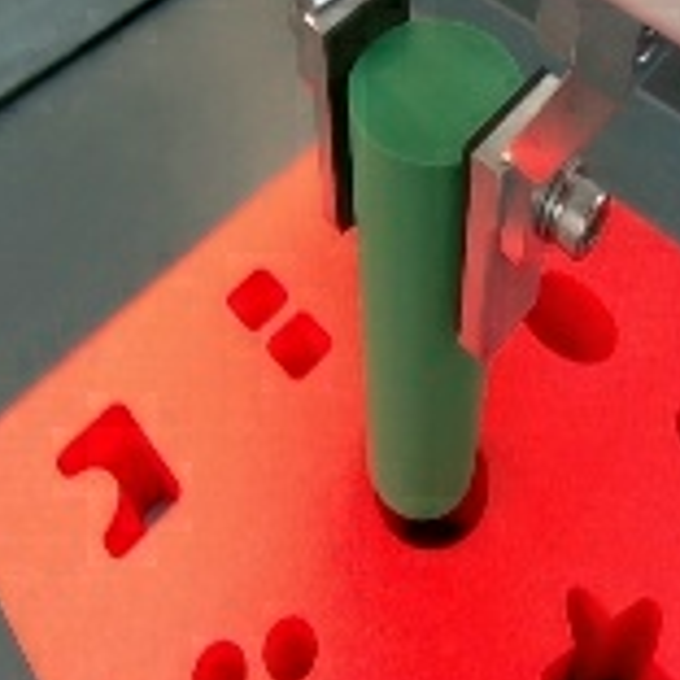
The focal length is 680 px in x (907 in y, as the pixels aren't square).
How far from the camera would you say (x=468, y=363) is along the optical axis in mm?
146

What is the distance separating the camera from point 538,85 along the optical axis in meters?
0.112

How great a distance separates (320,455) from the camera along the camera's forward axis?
217mm

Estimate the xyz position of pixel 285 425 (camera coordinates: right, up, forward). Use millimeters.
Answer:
(-18, -21, 224)

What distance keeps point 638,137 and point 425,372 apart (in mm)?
257

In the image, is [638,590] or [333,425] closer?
[638,590]

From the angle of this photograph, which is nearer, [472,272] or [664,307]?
[472,272]

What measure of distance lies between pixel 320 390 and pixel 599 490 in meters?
0.092

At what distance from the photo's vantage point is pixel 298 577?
0.197 metres

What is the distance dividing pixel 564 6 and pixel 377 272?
0.164 ft

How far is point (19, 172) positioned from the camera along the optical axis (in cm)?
39.4

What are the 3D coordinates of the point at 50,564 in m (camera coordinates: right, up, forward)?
(-0.088, -0.051, 0.210)

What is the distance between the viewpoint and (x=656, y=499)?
195mm

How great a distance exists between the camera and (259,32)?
436mm

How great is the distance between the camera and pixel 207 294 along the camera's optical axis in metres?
0.257

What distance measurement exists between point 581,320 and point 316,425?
102mm

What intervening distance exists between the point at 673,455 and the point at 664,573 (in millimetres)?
31

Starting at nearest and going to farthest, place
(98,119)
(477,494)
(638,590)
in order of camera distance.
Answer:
(638,590) → (477,494) → (98,119)

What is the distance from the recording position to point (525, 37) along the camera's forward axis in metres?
0.392

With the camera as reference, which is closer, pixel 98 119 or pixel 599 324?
pixel 599 324

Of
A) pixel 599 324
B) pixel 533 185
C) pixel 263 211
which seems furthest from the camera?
pixel 263 211

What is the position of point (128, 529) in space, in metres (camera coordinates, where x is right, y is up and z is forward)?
(-0.068, -0.046, 0.221)

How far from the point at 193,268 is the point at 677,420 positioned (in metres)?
0.177
